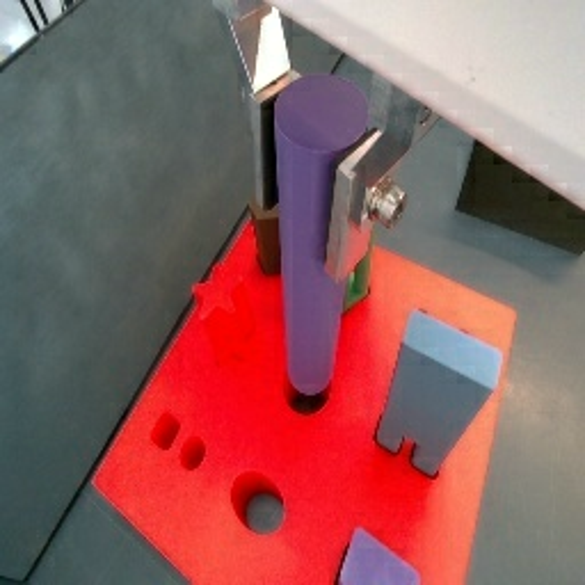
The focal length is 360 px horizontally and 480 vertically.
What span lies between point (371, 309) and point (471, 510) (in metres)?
0.121

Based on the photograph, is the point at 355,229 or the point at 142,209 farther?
the point at 142,209

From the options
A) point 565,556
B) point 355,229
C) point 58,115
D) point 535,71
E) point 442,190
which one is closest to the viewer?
point 535,71

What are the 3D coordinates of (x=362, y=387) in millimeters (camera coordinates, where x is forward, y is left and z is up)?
(257, -55, -50)

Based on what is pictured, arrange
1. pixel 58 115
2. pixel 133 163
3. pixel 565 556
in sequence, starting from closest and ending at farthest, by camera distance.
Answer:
pixel 565 556 → pixel 58 115 → pixel 133 163

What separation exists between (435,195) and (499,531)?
0.835 ft

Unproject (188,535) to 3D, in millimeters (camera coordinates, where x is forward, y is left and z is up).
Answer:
(225, 62, -115)

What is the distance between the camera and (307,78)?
0.426 feet

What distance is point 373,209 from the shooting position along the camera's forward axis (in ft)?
0.372

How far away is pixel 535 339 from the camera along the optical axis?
31.1cm

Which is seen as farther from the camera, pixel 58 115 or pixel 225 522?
pixel 58 115

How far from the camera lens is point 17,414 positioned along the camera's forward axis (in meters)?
0.268

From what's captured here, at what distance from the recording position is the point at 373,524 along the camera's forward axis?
21.8 centimetres

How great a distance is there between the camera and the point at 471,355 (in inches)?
5.96

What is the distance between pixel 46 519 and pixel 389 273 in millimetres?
309

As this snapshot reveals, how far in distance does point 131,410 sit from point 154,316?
0.218 feet

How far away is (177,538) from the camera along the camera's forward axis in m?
0.226

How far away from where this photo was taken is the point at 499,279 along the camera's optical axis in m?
0.341

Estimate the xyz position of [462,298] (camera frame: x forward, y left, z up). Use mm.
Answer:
(279, -139, -2)

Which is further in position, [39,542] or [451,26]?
[39,542]

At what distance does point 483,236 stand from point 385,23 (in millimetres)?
351

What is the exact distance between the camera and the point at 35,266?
0.284m

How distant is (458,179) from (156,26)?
0.346m
